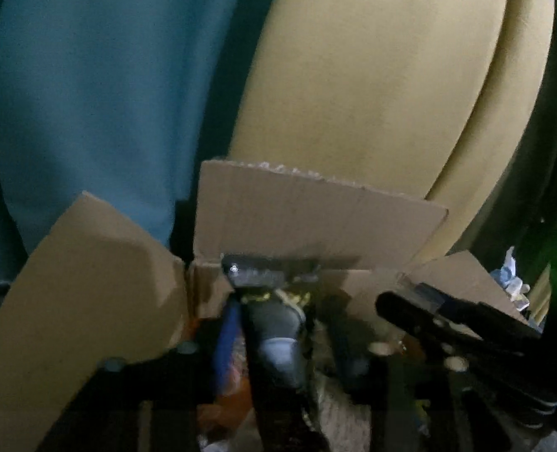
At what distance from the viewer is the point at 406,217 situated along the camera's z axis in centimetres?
23.7

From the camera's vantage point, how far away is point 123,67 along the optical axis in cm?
11.3

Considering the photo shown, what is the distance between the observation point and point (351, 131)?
17.8cm

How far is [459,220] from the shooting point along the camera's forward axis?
25.7cm

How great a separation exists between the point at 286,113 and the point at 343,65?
0.177 ft

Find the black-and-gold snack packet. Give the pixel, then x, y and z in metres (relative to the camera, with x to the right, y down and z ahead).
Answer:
[282, 406], at (0.001, 0.071, 0.083)

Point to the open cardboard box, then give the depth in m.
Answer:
[315, 222], 0.222 m

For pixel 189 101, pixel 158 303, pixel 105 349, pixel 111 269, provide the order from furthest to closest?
pixel 189 101
pixel 158 303
pixel 111 269
pixel 105 349

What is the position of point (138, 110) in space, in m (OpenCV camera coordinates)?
(-0.094, -0.079, 0.141)

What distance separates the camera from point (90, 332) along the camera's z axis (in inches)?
3.82

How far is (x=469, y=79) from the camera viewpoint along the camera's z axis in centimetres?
14.8

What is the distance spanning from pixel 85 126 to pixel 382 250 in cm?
29.6

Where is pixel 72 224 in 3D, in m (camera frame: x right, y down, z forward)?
(-0.133, -0.002, 0.126)

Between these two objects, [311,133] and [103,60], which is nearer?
[103,60]

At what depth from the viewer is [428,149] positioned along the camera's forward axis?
7.60 inches

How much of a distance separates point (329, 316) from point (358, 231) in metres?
0.156

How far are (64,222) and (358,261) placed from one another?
279mm

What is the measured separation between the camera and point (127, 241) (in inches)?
6.63

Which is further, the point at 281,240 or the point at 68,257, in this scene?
the point at 281,240
